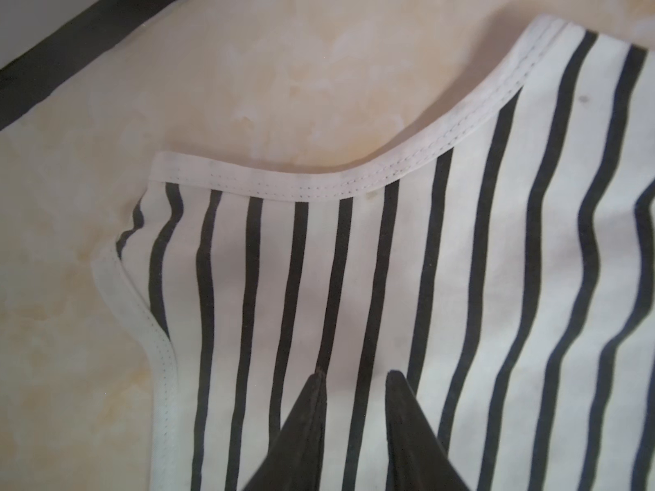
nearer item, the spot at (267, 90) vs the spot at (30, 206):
The spot at (267, 90)
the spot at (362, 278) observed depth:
0.12 metres
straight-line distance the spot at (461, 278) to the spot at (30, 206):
0.21 metres
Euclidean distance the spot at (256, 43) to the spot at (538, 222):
0.13 metres
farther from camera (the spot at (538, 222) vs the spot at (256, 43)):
The spot at (256, 43)
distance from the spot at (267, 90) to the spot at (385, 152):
0.06 metres
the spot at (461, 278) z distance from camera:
0.10 metres
